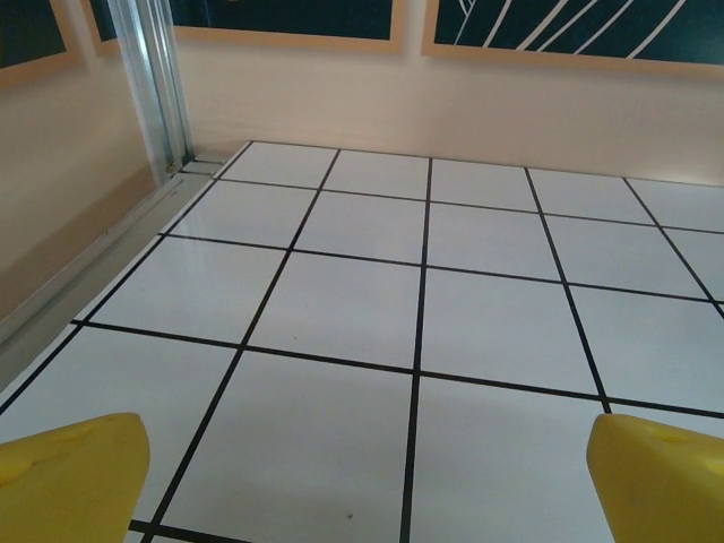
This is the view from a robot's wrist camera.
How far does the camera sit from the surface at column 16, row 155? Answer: Its depth is about 320 mm.
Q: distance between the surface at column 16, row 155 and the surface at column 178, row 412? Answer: 243 mm or so.
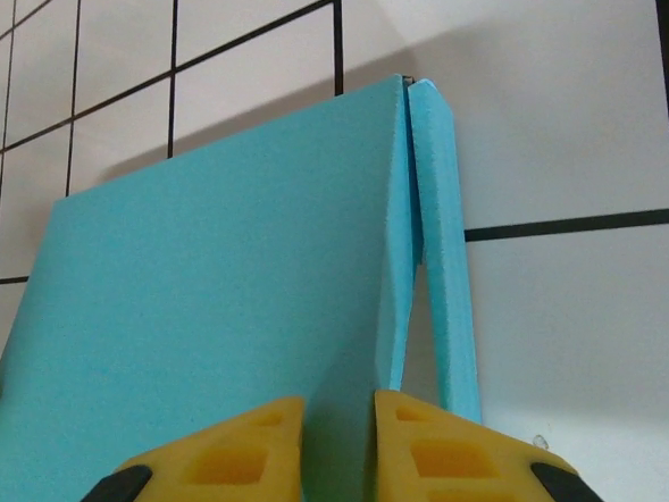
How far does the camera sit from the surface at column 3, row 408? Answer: Its depth is about 175 mm.
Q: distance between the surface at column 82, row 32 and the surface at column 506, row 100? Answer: 279 mm or so.
